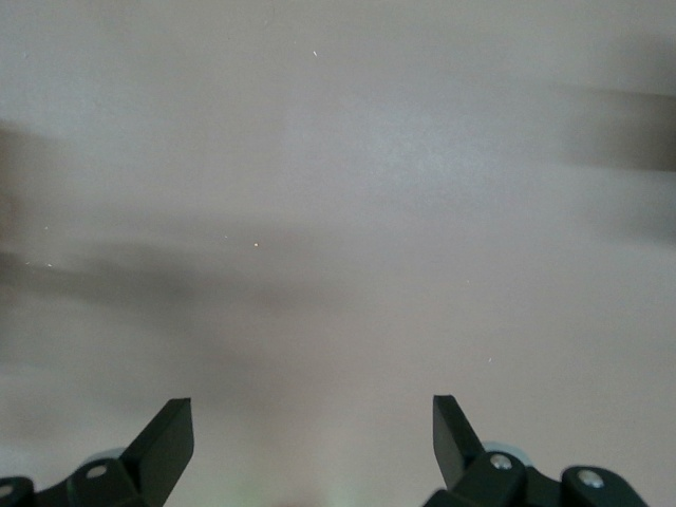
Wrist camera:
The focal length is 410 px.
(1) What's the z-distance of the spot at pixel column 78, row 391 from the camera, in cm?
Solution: around 64.3 centimetres
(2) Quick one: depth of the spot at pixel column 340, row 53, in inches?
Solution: around 21.4 inches
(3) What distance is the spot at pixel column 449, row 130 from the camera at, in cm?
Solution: around 55.9 centimetres
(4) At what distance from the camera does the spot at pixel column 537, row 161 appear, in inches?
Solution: around 22.1 inches
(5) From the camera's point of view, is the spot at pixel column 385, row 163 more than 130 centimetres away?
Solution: no
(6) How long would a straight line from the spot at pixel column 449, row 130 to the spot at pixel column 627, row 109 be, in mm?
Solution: around 241 millimetres
